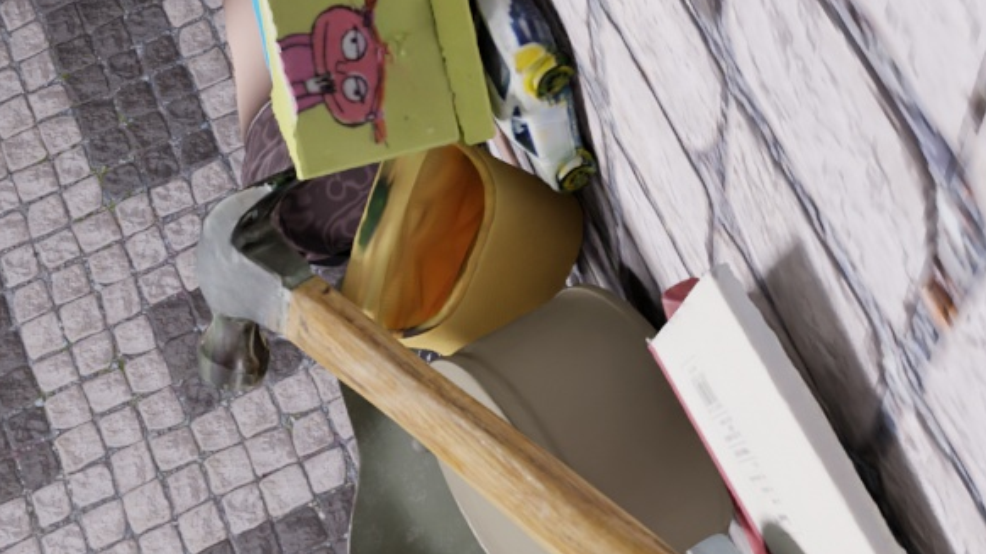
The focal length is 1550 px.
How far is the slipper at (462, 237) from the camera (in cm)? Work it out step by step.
Edge pixels: (372, 189), (565, 288)
Actual span across the view ≈ 10.3 cm
Span in the image = √((565 - 372)² + (288 - 189)²) = 217 px
Depth = focal length × actual span / span in the image = 1550 × 10.3 / 217 = 73.6 cm
